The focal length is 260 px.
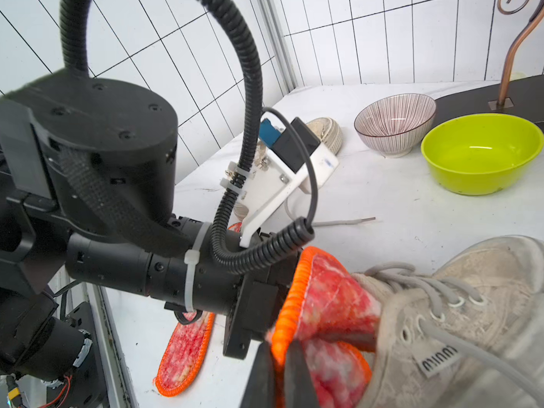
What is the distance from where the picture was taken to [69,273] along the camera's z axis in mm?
171

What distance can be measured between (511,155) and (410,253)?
0.179 metres

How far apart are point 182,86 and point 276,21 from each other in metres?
0.336

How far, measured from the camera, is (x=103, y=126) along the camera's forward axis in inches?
4.53

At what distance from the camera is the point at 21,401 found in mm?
340

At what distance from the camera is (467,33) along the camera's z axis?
17.74 inches

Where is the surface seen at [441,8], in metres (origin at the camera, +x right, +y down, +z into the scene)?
(0.305, -0.326, 0.459)

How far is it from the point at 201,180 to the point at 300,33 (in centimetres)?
46.6

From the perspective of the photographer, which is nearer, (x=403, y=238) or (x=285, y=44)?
(x=403, y=238)

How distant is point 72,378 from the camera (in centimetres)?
36.2

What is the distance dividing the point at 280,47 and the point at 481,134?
2.094 feet

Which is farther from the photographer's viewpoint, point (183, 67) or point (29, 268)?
point (183, 67)

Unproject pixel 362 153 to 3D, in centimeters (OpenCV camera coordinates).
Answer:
(16.5, -8.6, 47.1)

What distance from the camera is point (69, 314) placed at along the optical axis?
0.469m

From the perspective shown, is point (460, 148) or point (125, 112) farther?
point (460, 148)

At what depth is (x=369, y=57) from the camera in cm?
61.1

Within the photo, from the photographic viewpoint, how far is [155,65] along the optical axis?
2.066 ft
